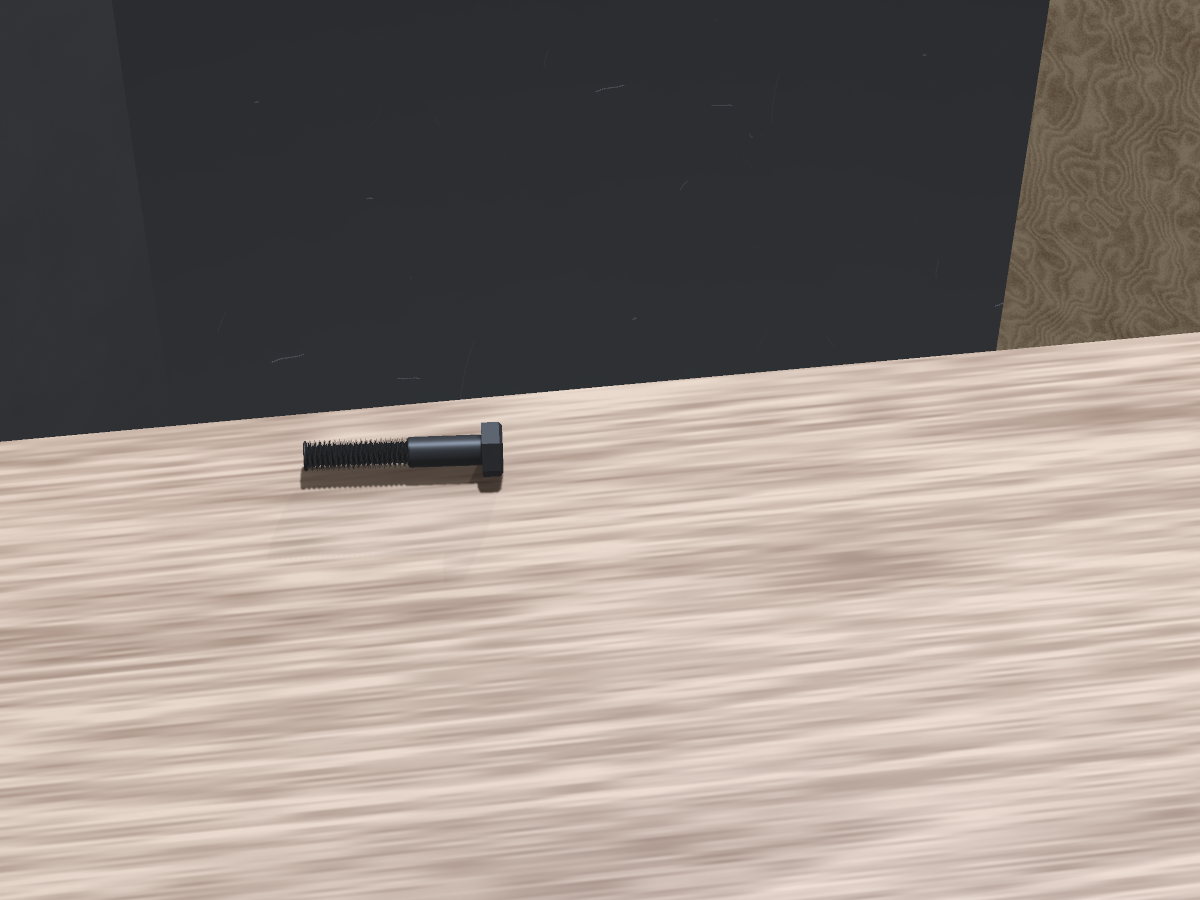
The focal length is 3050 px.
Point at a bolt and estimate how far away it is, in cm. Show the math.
Location: (414, 452)
Edges: (303, 449), (502, 449)
Apparent size = 502 − 303 = 199 px
Actual size ≈ 3.1 cm
Depth = focal length × actual size / apparent size = 3050 × 3.1 / 199 = 47.5 cm
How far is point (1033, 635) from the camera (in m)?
0.458
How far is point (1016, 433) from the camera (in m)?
0.485
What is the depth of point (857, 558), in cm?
46.8
